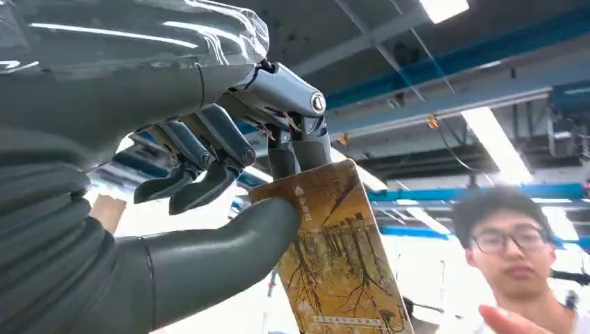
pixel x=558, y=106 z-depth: 1.5 m
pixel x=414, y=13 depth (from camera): 1.9 m
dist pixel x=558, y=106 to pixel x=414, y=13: 1.0 m
